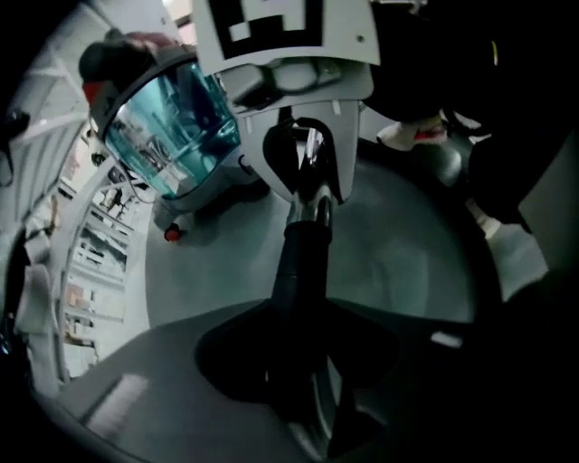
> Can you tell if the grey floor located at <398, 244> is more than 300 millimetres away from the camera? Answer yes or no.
No.
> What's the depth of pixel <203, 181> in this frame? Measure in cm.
Estimated at 24.9 centimetres.
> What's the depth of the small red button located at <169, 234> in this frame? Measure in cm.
About 30.8 centimetres.
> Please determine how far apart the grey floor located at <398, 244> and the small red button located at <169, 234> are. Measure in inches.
Around 20.9 inches.
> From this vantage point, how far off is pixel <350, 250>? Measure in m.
About 0.204 metres.
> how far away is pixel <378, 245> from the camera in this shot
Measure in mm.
194 millimetres from the camera.
